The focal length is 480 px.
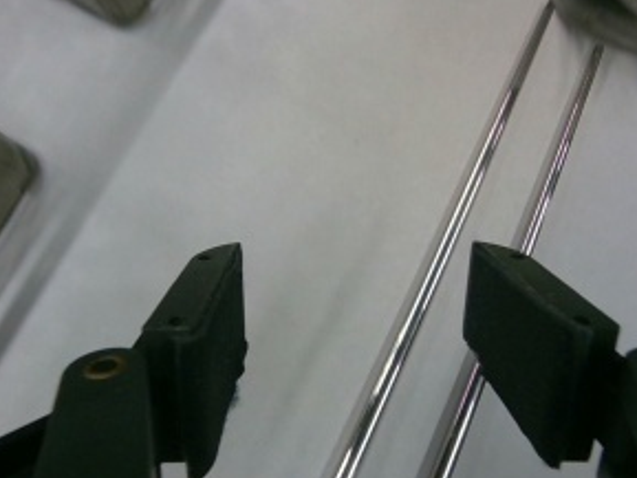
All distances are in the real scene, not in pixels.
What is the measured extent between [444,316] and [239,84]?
117 millimetres

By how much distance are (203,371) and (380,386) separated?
105 millimetres

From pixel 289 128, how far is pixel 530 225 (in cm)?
9.6

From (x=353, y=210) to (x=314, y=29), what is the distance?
0.250 ft

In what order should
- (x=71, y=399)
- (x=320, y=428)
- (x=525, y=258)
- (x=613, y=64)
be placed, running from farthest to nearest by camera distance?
(x=613, y=64), (x=320, y=428), (x=525, y=258), (x=71, y=399)

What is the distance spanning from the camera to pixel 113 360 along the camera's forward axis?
68mm

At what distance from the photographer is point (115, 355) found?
6.8cm

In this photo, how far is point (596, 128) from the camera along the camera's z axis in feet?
0.591

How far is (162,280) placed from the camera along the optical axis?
17.3cm

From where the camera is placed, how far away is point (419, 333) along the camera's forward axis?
0.167 m

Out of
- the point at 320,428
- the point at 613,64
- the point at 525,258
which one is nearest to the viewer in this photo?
the point at 525,258

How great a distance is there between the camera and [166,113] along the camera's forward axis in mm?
186

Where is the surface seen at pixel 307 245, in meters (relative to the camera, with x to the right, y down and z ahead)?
(-0.004, 0.002, 0.174)

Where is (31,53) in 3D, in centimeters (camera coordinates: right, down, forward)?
(-11.6, -7.5, 19.3)

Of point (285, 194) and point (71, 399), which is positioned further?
point (285, 194)

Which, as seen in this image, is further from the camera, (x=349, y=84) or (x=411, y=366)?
(x=349, y=84)

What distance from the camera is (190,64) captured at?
19.0 centimetres

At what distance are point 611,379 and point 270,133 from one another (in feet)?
0.469

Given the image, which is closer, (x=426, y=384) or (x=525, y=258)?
(x=525, y=258)

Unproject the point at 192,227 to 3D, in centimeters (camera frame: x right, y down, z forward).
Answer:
(-4.6, -0.4, 17.7)

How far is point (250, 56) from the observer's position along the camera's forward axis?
19.0 centimetres

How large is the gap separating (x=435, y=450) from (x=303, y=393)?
0.048 meters

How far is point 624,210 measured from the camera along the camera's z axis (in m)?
0.174
